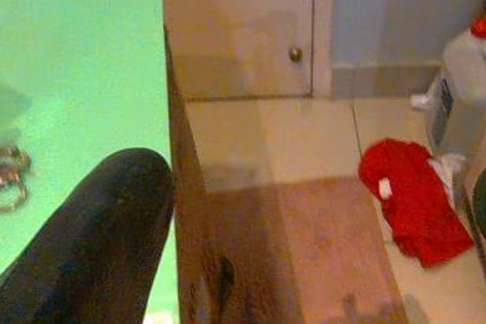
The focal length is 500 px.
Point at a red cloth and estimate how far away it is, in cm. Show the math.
Pixel: (430, 233)
Edge pixels: (381, 142), (446, 258)
Size in pixels = √((446 − 381)² + (258 − 142)²) = 133 px
Actual size ≈ 25.7 cm
Distance from the camera = focal length × actual size / size in pixels = 500 × 25.7 / 133 = 96.6 cm
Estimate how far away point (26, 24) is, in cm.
44.9
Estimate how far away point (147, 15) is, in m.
0.452
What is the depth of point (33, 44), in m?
0.427
